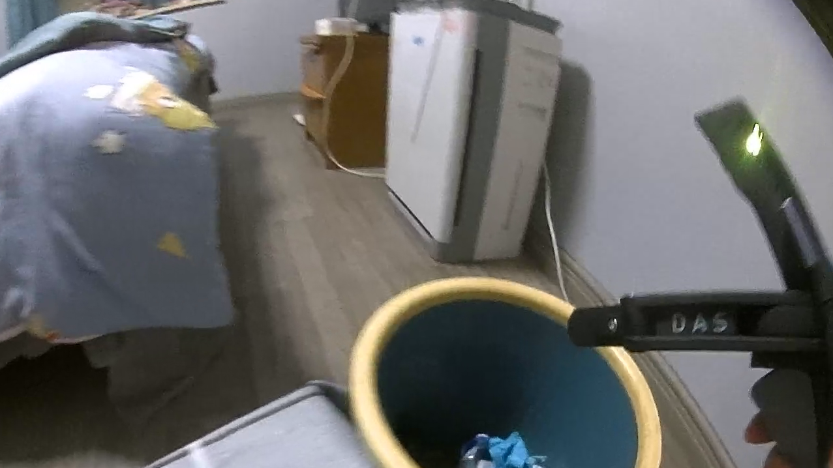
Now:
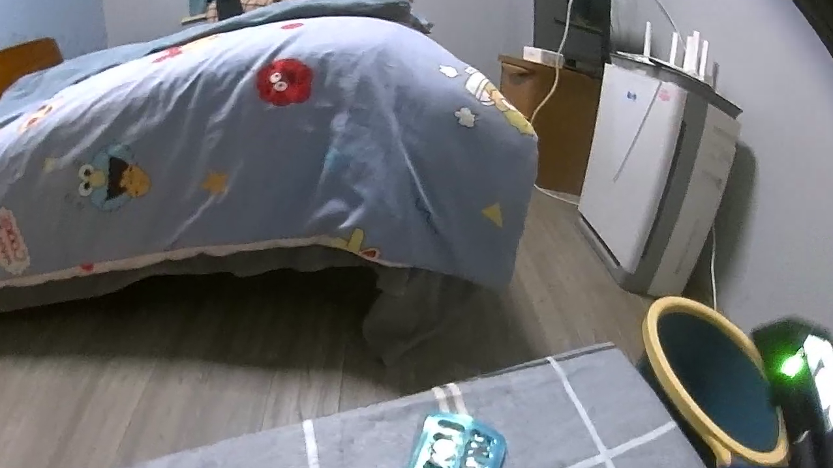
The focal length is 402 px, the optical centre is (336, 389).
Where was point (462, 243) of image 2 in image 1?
[146, 291]
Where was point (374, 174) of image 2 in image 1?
[32, 248]
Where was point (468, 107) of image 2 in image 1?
[111, 128]
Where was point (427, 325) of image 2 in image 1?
[173, 378]
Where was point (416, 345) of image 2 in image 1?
[168, 402]
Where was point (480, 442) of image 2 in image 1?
out of view
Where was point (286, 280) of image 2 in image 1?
[55, 352]
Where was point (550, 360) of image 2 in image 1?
[193, 449]
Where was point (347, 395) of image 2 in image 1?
out of view
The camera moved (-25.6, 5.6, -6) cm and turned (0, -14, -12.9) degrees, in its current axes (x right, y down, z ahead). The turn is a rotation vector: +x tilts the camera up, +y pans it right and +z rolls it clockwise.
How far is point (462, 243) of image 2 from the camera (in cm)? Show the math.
In image 1: (146, 291)
Lens distortion: too large to triangulate
Estimated depth ≈ 51.2 cm
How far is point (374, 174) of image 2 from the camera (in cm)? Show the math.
In image 1: (32, 248)
Lens distortion: too large to triangulate
Estimated depth ≈ 45.7 cm
